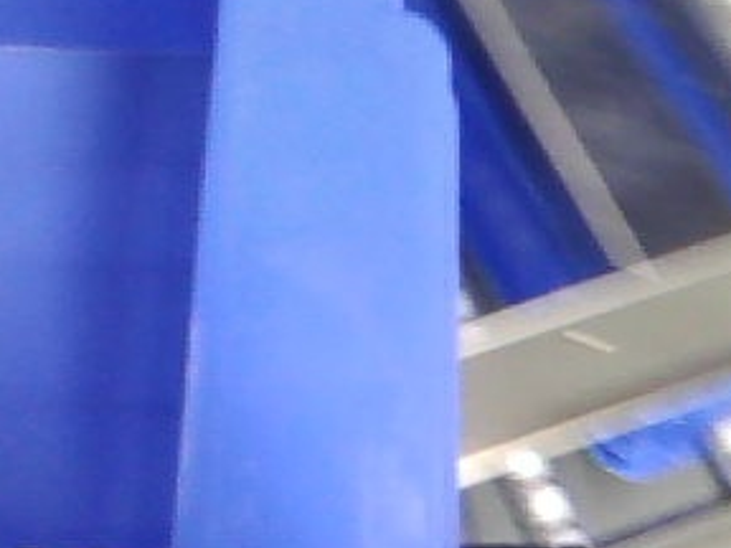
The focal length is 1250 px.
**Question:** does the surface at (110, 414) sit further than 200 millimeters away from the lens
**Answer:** yes

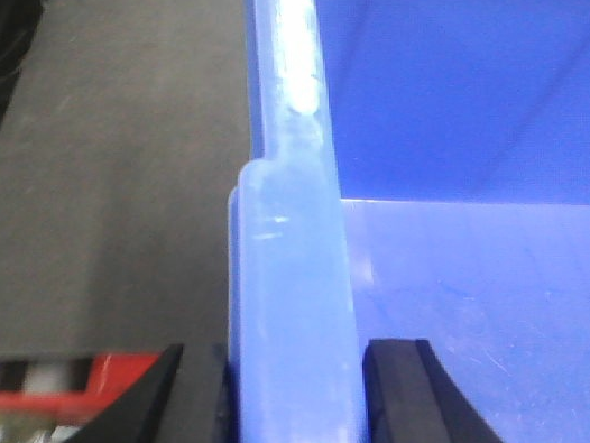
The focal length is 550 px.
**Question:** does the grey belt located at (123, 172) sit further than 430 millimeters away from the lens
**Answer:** yes

